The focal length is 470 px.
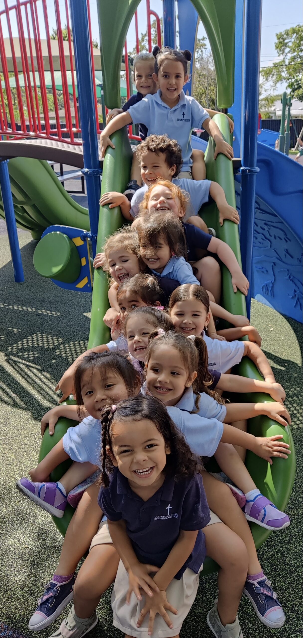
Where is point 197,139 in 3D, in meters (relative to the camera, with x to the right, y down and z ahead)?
(0.38, -1.48, 3.87)

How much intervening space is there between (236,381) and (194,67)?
4.32 m

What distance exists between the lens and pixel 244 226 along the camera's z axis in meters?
3.02

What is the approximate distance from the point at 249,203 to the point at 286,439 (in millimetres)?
1785

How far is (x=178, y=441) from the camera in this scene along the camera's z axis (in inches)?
51.4

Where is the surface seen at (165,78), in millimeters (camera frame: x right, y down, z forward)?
(90, -1492, 2900)

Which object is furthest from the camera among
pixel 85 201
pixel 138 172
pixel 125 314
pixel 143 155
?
pixel 85 201

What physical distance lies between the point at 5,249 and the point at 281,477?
230 inches

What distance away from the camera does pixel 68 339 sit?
3.86m

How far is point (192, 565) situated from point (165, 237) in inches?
53.9

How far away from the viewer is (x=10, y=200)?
4.84 m

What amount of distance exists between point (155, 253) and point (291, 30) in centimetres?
3079

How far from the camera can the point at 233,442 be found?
5.30ft

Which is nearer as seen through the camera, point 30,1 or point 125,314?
point 125,314

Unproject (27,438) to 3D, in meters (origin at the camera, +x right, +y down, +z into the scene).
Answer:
(-0.72, 0.69, 2.70)

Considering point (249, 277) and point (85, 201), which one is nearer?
point (249, 277)

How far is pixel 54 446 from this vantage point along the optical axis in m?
1.73

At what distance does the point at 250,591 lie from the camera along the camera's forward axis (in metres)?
1.53

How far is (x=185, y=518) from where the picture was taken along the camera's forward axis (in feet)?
4.30

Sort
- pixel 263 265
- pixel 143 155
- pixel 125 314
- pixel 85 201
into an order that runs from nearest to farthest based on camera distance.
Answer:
pixel 125 314 < pixel 143 155 < pixel 263 265 < pixel 85 201

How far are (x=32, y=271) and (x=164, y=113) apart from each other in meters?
3.06

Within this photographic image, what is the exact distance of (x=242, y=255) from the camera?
3.04 metres
